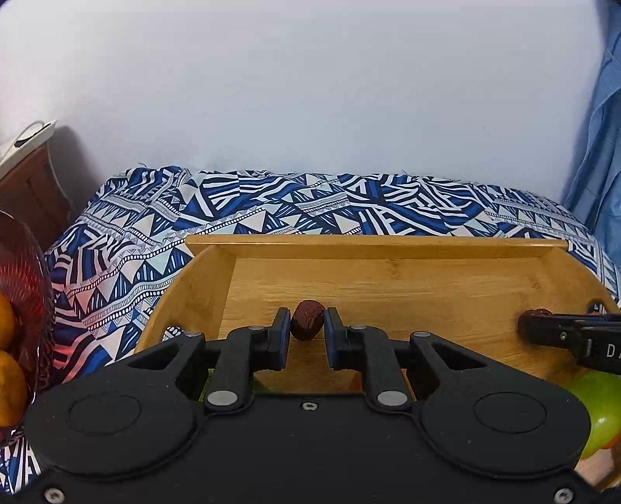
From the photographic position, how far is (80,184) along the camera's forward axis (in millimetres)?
423

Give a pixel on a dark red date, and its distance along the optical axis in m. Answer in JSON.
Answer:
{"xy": [307, 325], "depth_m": 0.156}

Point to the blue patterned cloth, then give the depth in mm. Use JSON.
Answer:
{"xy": [128, 248], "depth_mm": 257}

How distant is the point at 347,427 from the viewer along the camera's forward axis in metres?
0.051

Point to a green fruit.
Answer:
(600,411)

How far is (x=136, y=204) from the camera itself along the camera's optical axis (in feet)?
1.093

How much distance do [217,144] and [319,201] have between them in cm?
18.3

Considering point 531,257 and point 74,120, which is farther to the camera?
point 74,120

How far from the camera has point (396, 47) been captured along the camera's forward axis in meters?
0.294

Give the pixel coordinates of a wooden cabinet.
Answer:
(27, 186)

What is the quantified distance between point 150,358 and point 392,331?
15.1cm

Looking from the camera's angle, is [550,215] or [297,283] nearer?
[297,283]

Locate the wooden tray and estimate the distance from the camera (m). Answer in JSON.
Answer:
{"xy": [373, 245], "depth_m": 0.223}

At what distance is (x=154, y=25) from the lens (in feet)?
0.848

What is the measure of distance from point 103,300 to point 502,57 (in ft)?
1.864

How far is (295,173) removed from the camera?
0.411 metres

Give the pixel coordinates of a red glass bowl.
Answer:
[27, 287]

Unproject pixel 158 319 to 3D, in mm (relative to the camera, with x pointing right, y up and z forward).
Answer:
(-90, -45, 153)

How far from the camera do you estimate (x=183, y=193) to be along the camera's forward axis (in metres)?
0.338

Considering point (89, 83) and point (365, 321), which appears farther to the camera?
point (89, 83)

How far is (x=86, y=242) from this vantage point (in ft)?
0.936

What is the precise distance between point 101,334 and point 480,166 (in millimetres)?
540

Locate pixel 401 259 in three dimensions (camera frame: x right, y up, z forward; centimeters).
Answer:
(7.6, -1.2, 22.8)
